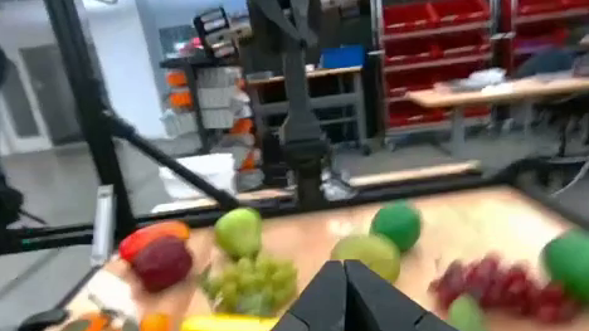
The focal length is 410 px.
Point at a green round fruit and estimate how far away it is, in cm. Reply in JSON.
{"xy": [395, 222], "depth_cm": 54.5}
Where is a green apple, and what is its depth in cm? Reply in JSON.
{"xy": [239, 227], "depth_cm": 60.2}
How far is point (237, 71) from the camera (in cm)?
277.5
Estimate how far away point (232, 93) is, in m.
2.71
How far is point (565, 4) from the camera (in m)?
3.96
